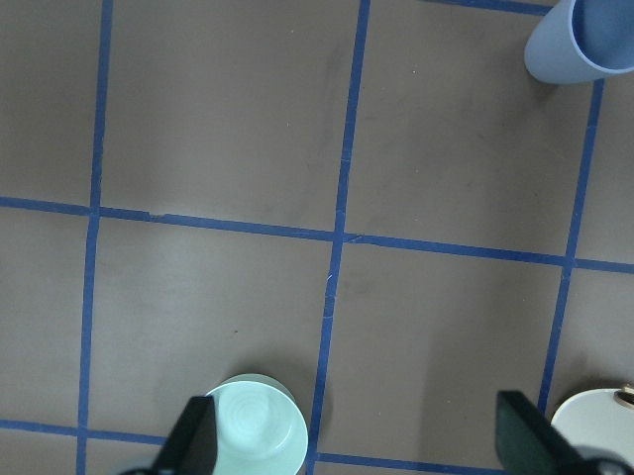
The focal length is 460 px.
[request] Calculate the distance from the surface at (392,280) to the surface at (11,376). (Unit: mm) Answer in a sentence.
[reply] My estimate is 407 millimetres.
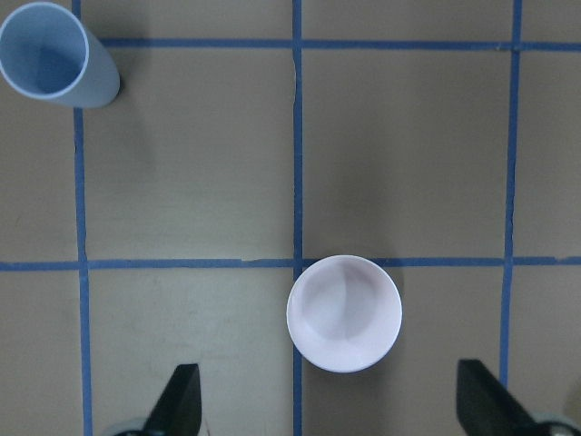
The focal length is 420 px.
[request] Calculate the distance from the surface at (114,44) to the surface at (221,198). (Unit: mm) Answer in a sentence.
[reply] My estimate is 201 millimetres.
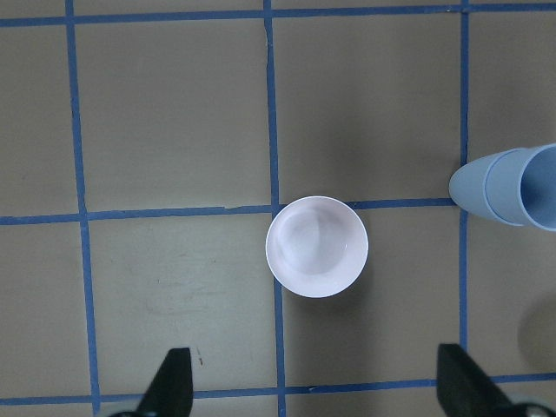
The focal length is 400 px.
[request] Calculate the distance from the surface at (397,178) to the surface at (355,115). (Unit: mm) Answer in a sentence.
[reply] My estimate is 95 millimetres.
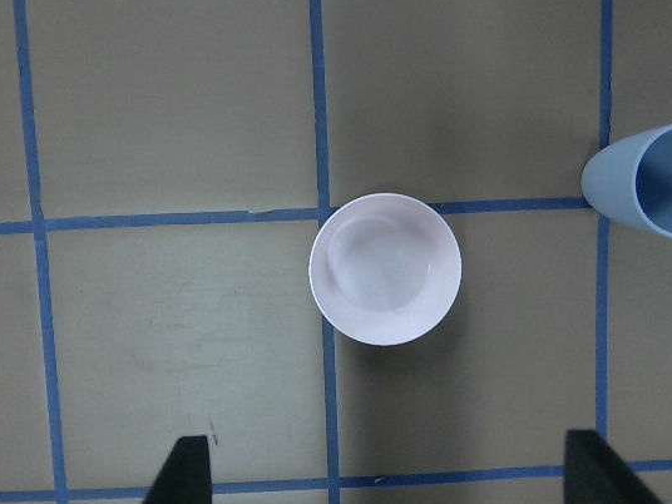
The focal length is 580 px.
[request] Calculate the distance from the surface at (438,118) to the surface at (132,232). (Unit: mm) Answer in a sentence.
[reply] My estimate is 273 millimetres.
